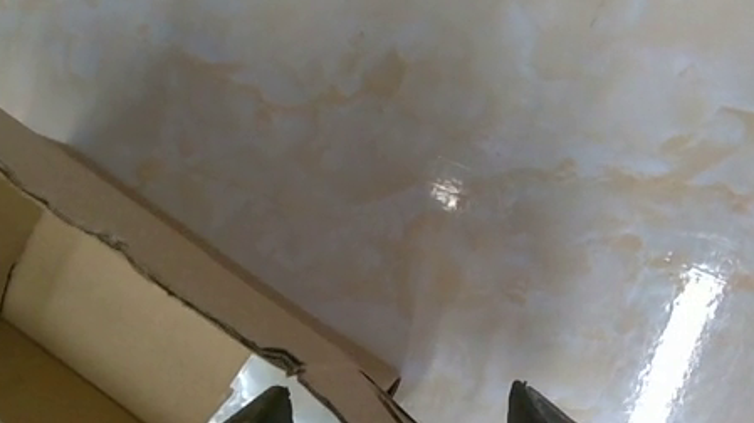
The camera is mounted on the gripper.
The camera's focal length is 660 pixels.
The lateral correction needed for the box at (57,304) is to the left.
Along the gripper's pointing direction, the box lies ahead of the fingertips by 11.4 cm.
